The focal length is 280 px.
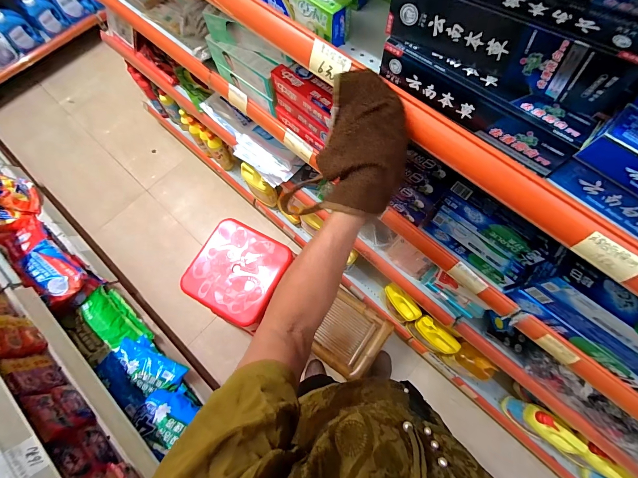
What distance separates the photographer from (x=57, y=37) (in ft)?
5.96

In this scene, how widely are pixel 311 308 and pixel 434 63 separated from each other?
30.5 centimetres

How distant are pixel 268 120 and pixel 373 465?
69.8cm

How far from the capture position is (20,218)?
126.6cm

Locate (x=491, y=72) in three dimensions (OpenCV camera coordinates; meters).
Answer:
(0.184, -0.178, 0.304)

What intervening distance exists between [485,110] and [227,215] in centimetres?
141.0

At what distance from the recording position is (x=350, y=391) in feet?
1.48

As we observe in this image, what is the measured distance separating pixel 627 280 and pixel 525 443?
117.1cm

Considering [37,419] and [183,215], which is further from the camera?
[183,215]

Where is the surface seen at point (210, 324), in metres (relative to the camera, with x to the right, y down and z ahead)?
(-0.506, 0.401, 1.333)

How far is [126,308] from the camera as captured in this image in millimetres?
1129

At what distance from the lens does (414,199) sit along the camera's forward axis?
545 mm

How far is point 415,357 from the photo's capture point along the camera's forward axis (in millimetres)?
1248

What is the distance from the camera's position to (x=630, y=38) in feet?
0.77

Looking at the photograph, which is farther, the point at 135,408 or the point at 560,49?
the point at 135,408

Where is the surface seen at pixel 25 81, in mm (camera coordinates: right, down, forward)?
(-1975, -1060, 1920)

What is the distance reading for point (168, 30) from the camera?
2.756ft

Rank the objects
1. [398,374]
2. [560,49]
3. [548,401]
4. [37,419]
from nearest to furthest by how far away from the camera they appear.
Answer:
[560,49]
[37,419]
[548,401]
[398,374]

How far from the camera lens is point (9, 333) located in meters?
0.74

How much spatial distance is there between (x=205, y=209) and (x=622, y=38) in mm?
1586

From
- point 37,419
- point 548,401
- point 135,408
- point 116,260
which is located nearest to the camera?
point 37,419

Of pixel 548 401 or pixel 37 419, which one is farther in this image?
pixel 548 401

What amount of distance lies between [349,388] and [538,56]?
0.48 meters
